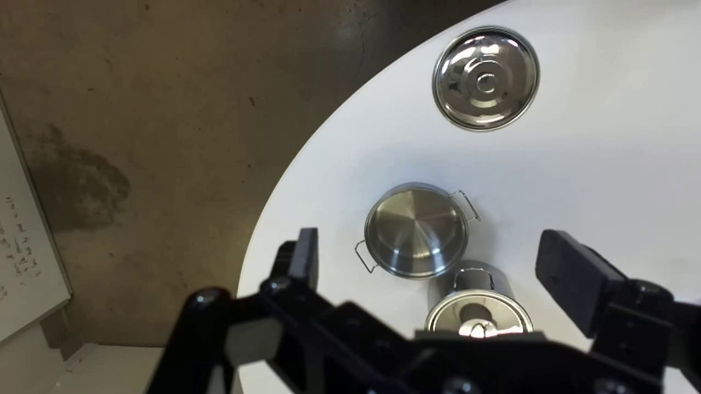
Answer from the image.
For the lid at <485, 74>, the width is 9.0cm.
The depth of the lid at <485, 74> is 36.1cm.
